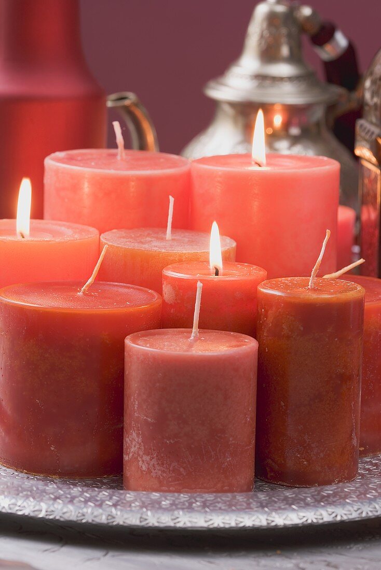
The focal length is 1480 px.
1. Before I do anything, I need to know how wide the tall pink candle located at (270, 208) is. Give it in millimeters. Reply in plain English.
About 84 millimetres, judging by the image.
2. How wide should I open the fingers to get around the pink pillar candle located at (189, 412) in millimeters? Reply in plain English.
My estimate is 62 millimetres.
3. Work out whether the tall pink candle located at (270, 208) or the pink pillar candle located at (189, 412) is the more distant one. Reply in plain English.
I'd go with the tall pink candle.
